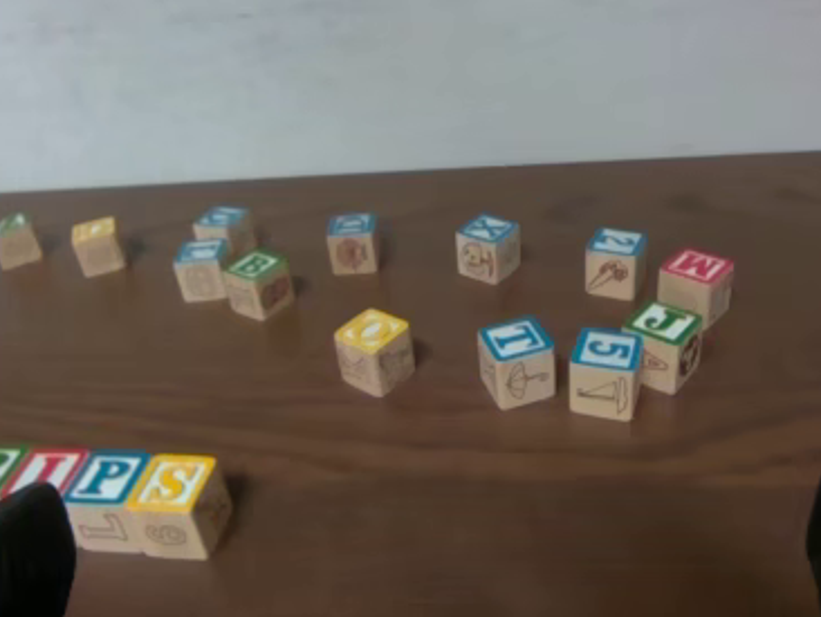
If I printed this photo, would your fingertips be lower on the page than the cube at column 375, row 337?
Yes.
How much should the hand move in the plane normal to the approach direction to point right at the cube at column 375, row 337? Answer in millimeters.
Move 27mm to the left and 111mm down.
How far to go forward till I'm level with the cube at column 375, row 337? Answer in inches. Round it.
10in in the pointing direction.
